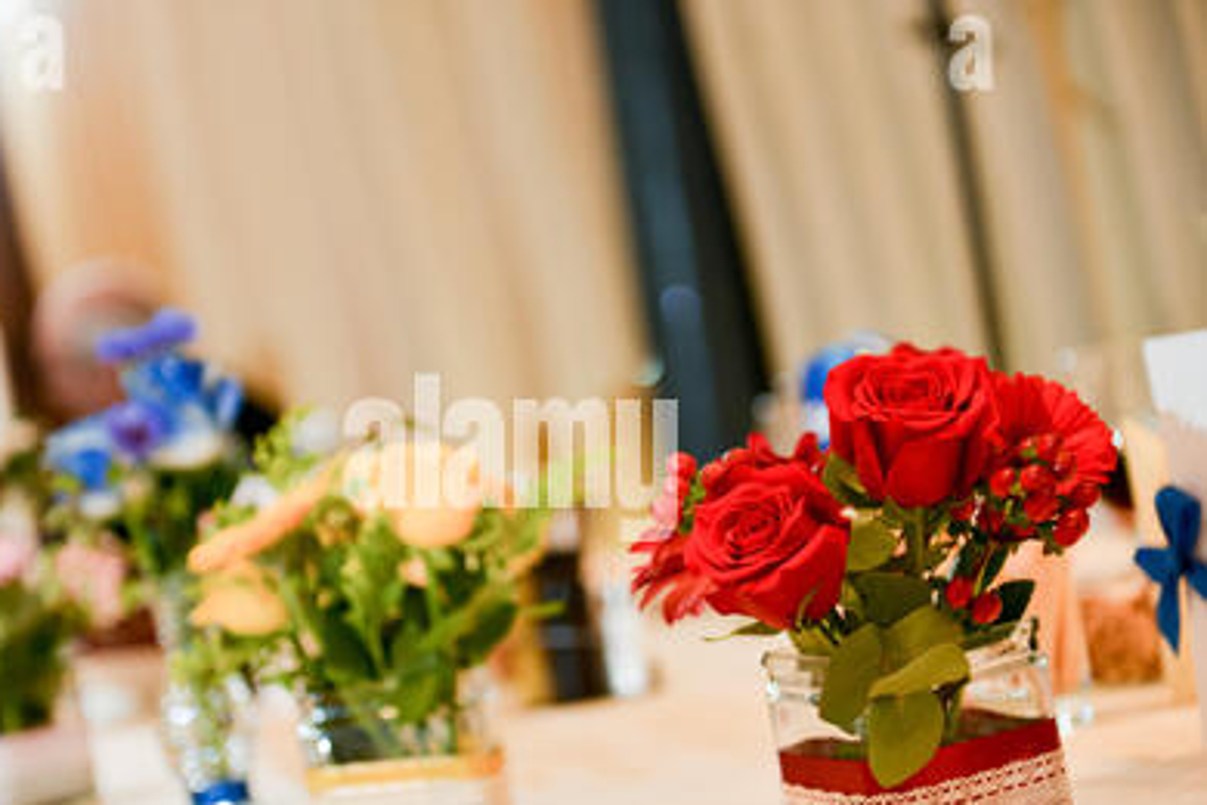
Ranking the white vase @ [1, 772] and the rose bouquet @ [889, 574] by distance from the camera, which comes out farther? the white vase
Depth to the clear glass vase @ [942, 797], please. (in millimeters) 948 mm
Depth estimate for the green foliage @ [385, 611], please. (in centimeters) 115.6 cm
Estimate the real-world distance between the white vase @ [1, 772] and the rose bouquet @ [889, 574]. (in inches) 27.0 in
